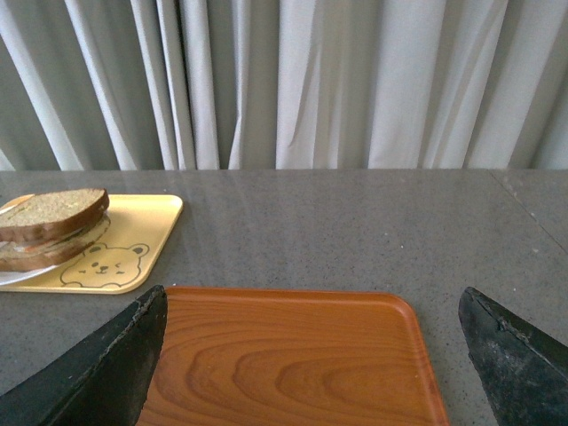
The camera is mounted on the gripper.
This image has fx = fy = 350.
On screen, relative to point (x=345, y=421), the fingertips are higher.
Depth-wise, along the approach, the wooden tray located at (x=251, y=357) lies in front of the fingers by 6.2 inches.
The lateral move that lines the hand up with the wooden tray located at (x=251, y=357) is 1.6 inches left.
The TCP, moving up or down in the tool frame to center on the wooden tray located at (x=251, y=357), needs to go 8.9 inches down.
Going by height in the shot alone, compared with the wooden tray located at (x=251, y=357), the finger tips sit higher.
